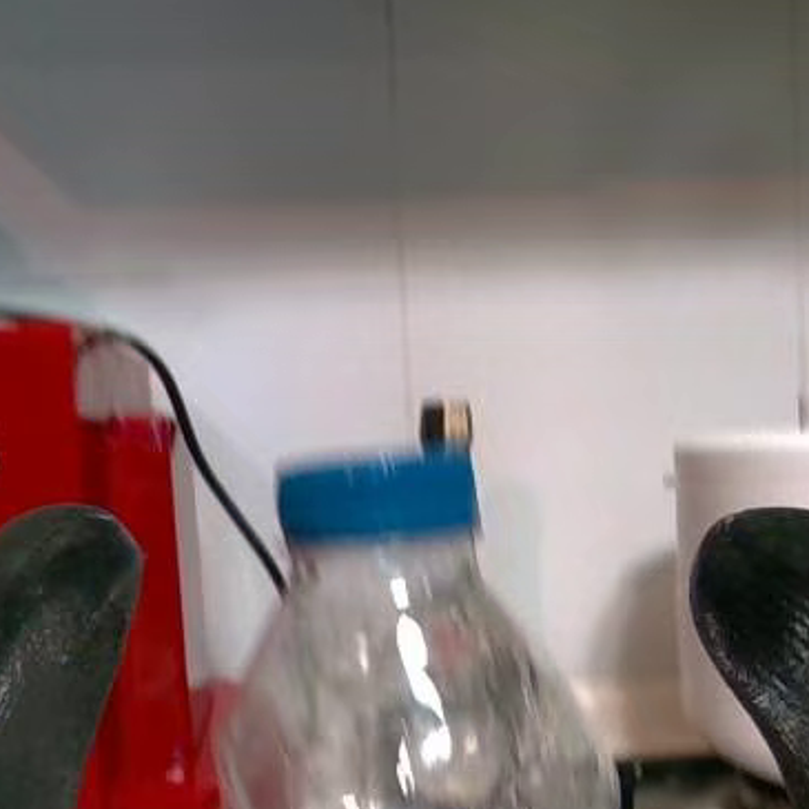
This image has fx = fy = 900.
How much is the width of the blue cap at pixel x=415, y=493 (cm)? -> I'd put it at 1.1 centimeters.
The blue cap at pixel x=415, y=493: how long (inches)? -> It measures roughly 1.2 inches.
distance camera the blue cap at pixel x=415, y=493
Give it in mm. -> The depth is 129 millimeters.
